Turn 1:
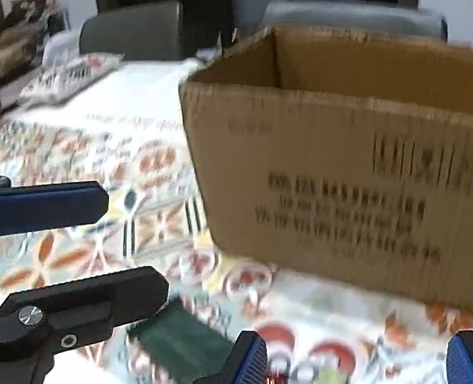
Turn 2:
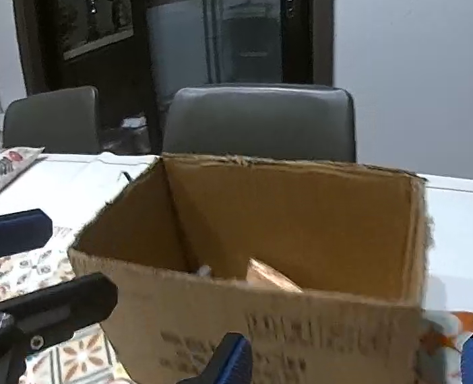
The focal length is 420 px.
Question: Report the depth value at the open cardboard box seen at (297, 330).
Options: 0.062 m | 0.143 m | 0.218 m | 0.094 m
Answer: 0.218 m

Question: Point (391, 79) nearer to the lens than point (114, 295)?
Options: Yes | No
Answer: No

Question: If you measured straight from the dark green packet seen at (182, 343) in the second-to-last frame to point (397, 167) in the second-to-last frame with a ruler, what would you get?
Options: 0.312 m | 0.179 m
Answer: 0.179 m

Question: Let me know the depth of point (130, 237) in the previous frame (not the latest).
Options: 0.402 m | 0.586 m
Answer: 0.402 m

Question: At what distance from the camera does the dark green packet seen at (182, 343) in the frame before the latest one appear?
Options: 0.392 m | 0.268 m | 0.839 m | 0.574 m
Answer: 0.268 m

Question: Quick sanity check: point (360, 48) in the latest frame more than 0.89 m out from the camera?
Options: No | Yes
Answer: Yes

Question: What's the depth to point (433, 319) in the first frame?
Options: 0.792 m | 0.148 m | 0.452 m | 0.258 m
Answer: 0.258 m

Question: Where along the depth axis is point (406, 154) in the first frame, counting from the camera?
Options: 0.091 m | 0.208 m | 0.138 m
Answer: 0.208 m

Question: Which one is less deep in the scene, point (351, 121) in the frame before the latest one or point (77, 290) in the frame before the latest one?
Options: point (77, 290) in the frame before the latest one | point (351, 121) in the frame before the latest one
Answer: point (77, 290) in the frame before the latest one

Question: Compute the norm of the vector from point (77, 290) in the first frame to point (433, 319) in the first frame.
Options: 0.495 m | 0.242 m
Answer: 0.242 m

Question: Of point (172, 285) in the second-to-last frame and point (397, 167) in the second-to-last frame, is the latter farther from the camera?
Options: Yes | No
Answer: No

